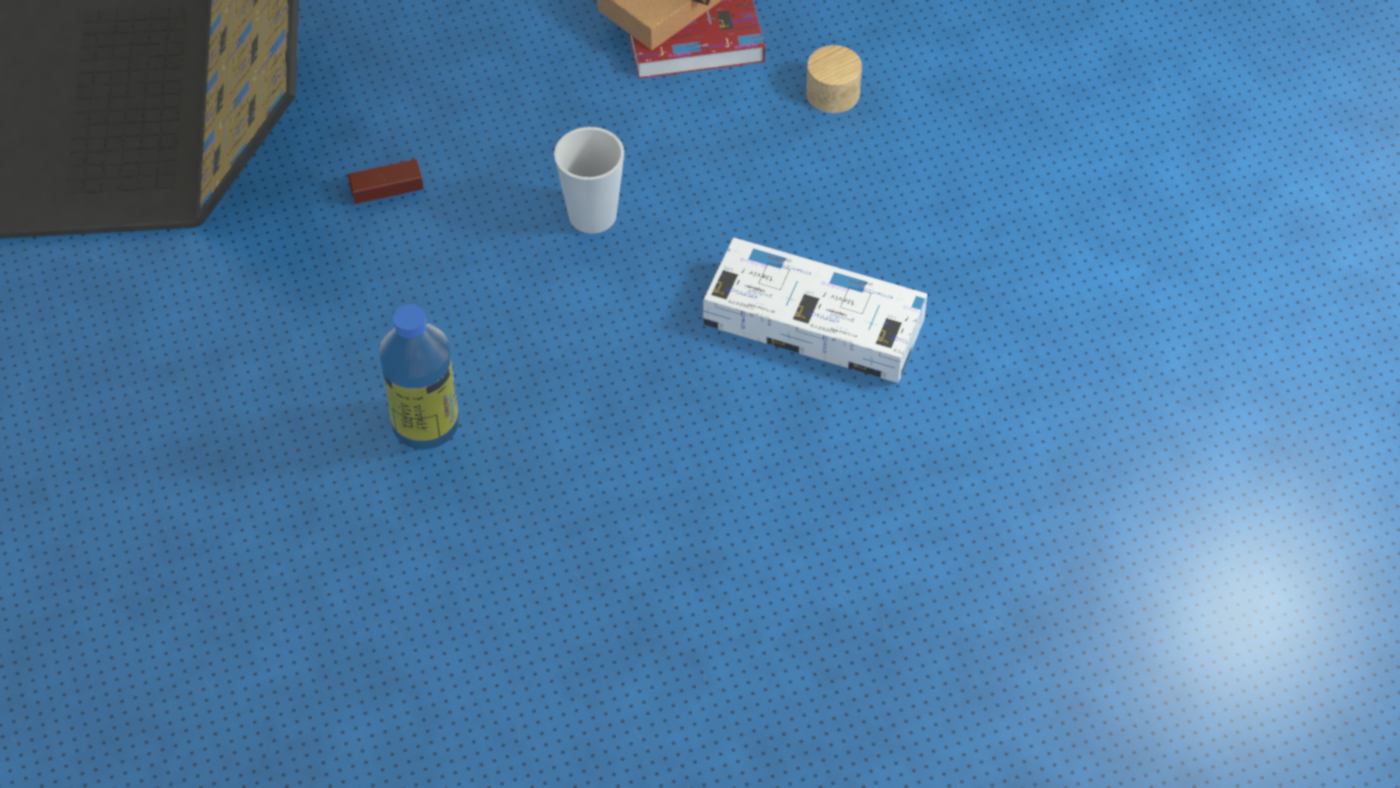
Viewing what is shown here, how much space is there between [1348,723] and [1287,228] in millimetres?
577

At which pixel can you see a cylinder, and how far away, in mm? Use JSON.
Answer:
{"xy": [833, 79], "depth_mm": 2653}

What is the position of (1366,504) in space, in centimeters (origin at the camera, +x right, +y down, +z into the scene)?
(63.6, 10.5, 238.9)

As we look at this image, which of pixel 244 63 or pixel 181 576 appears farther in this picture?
pixel 244 63

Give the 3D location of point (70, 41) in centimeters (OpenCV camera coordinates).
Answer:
(-68.6, -38.4, 272.9)

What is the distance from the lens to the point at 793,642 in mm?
2300

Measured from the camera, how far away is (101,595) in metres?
2.330

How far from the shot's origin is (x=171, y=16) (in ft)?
9.020

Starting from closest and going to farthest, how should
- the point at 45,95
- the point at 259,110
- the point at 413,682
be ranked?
1. the point at 413,682
2. the point at 259,110
3. the point at 45,95

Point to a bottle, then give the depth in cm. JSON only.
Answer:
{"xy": [419, 380], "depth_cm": 233.6}

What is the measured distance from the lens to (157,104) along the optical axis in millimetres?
2673

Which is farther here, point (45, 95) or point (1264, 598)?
point (45, 95)

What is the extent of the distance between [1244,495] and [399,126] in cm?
96.5

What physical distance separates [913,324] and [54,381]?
0.850 metres

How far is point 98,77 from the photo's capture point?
2.696 metres

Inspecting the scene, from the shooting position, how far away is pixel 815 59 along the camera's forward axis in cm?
267.0

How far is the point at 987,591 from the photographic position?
2.332 metres

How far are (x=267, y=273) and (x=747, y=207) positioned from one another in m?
0.498

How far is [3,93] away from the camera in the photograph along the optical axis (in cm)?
268.4
